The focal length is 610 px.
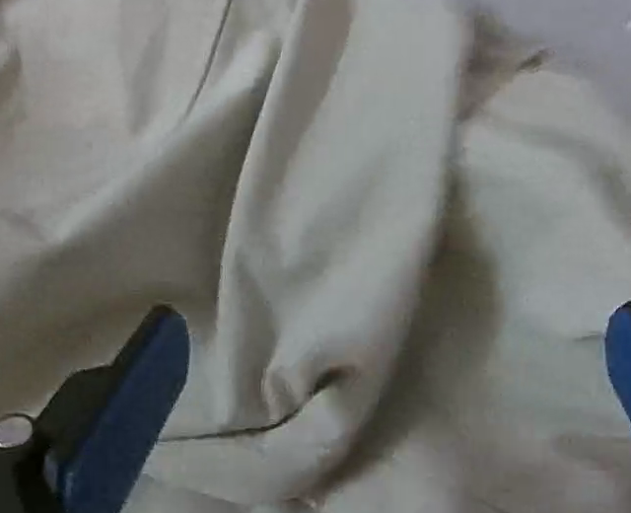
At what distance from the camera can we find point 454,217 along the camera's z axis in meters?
0.160

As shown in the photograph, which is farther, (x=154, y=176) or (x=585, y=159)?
(x=154, y=176)

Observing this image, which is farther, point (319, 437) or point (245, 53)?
point (245, 53)

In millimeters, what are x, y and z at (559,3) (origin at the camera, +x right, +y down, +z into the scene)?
(127, -130, 279)

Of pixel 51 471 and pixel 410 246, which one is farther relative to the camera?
pixel 410 246

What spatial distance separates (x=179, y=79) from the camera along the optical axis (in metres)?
0.204

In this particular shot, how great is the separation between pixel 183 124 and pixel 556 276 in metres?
0.117

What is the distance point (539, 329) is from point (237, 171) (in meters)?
0.096

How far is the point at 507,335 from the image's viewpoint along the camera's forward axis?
0.498 feet

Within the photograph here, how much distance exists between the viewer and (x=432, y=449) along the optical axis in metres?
0.151

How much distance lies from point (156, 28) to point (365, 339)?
14.6cm

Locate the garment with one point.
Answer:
[157,144]

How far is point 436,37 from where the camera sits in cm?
19.0

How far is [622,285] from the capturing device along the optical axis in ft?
0.447

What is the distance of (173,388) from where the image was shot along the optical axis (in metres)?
0.107

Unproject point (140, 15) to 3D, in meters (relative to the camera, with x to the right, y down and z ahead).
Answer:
(-0.072, -0.093, 0.222)

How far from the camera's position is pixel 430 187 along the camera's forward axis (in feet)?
0.522

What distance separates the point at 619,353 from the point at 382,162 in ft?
0.291
